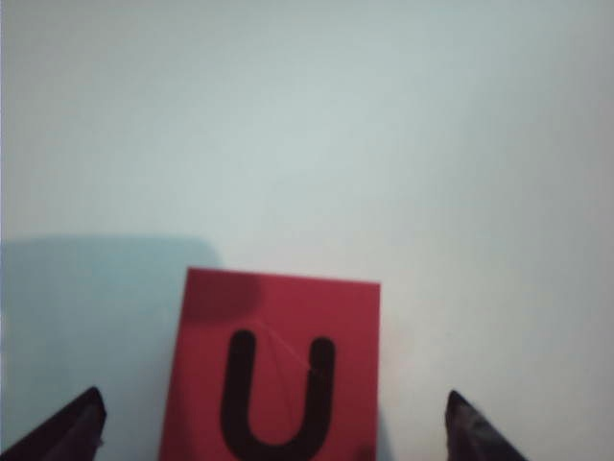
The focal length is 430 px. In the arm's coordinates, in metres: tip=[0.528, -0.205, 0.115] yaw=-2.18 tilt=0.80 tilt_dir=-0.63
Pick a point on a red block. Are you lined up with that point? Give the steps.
Red block: pixel (273, 369)
Going straight down, the gripper lands at: (275, 402)
Offset right in the picture ≈ -0.001 m
Offset up in the picture ≈ 0.007 m
Picture right, in the arm's axes = (cos(yaw), sin(yaw)) = (cos(-2.18), sin(-2.18)) = (-0.572, -0.820)
Picture up, in the arm's axes = (-sin(yaw), cos(yaw)) = (0.820, -0.572)
Move = offset right * picture right + offset up * picture up = -0.001 * (-0.572, -0.820) + 0.007 * (0.820, -0.572) = (0.006, -0.003) m
Goal = tip + move = (0.528, -0.205) + (0.006, -0.003) = (0.534, -0.208) m
Distance to move = sqrt(0.006^2 + (-0.003)^2) = 0.007 m
Lined up (within 0.02 m)? 0.007 < 0.02, so yes
